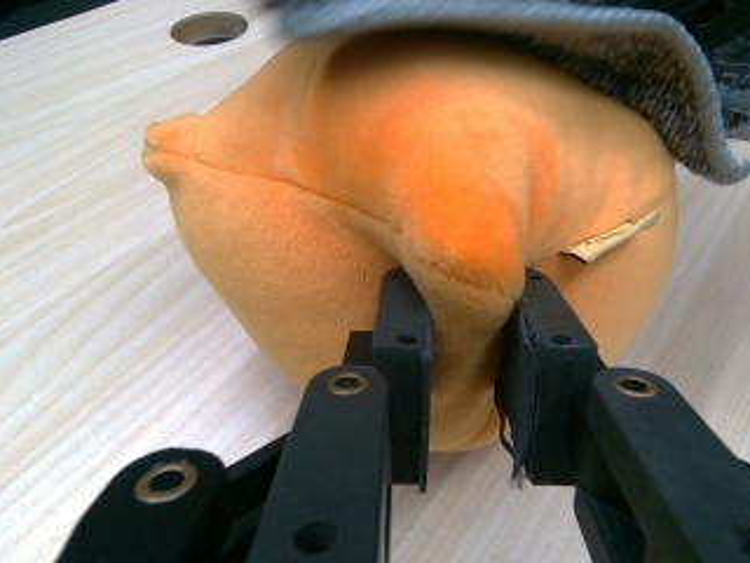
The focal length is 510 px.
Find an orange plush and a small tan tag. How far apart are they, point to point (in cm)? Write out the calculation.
Orange plush: pixel (411, 151), depth ≈ 10.7 cm
Small tan tag: pixel (617, 235), depth ≈ 10.6 cm
Difference in the image plane ≈ 4.6 cm
Depth difference = 10.7 - 10.6 = 0.1 cm
Total distance = sqrt(difference in the image plane^2 + depth difference^2) = sqrt(4.6^2 + 0.1^2) = 4.6 cm
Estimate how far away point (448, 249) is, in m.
0.084
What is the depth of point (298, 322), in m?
0.112
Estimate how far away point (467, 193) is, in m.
0.087
